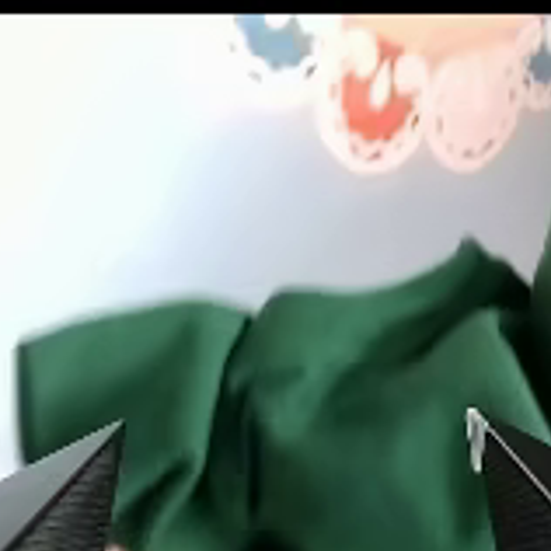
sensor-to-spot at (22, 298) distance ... 8.3 inches.
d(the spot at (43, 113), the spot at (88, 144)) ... 0.6 inches.
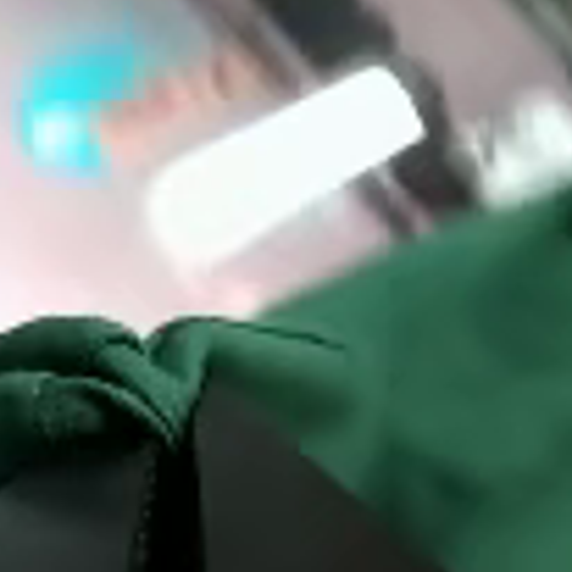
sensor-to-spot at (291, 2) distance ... 39.8 inches.
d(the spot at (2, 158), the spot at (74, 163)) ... 2.0 inches.
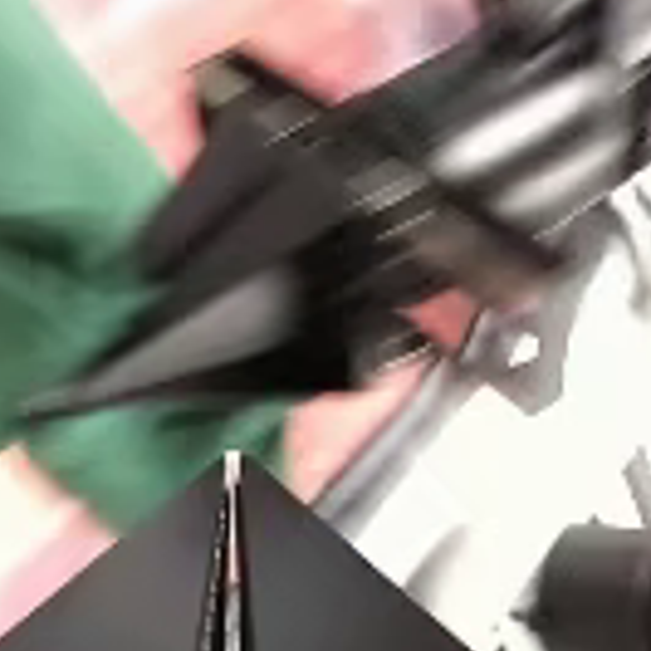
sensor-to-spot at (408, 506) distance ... 27.6 inches.
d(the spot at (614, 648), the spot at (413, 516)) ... 5.6 inches.
